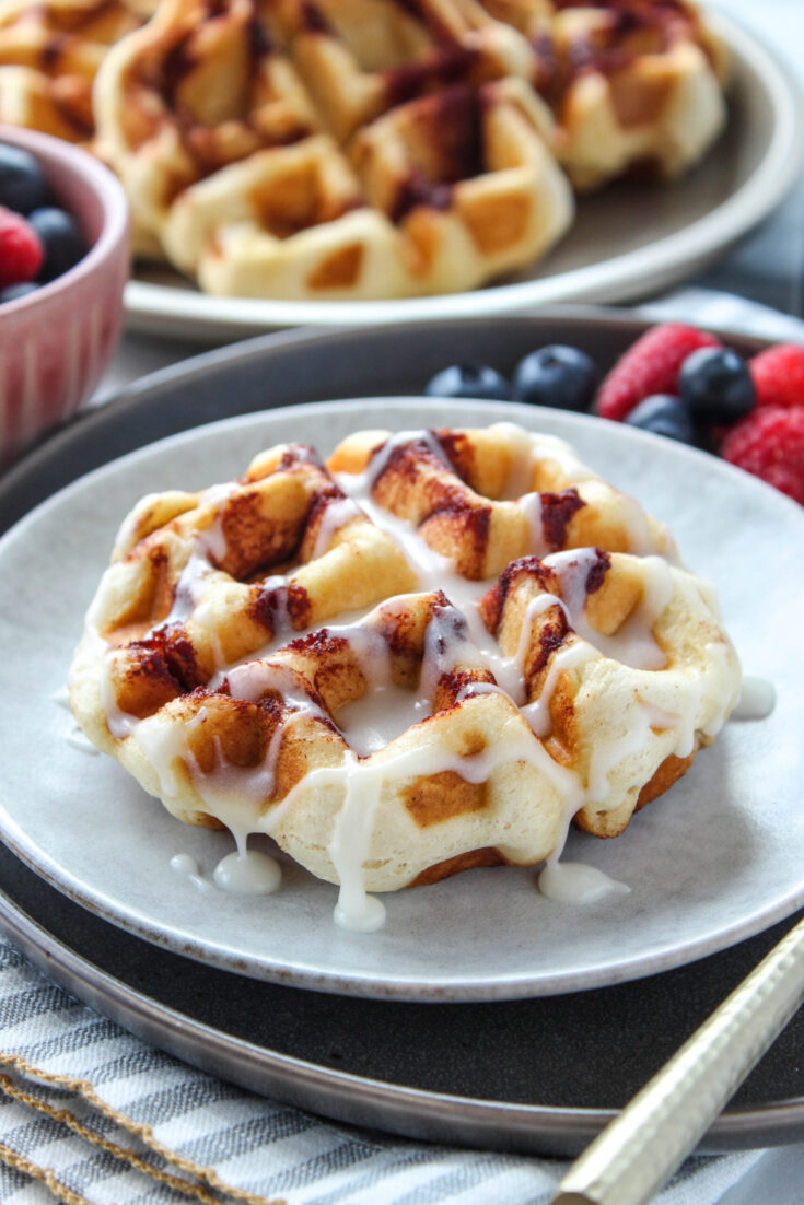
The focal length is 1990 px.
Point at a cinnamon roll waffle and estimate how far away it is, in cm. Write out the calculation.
Location: (403, 654)
Opposite edges: (74, 659), (735, 659)
Size in the image = 735 − 74 = 661 px
Physical size ≈ 9.8 cm
Distance from the camera = focal length × physical size / size in the image = 1990 × 9.8 / 661 = 29.5 cm
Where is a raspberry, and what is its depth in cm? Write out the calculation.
Location: (649, 367)
Opposite edges: (597, 412), (696, 329)
Size in the image = √((696 − 597)² + (412 − 329)²) = 129 px
Physical size ≈ 2.6 cm
Distance from the camera = focal length × physical size / size in the image = 1990 × 2.6 / 129 = 40.1 cm
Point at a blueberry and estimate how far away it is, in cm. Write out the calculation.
Location: (469, 383)
Opposite edges: (427, 382), (510, 387)
Size in the image = √((510 − 427)² + (387 − 382)²) = 83 px
Physical size ≈ 1.7 cm
Distance from the camera = focal length × physical size / size in the image = 1990 × 1.7 / 83 = 40.8 cm
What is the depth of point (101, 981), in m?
0.276
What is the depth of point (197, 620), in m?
0.297
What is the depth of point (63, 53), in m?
0.514
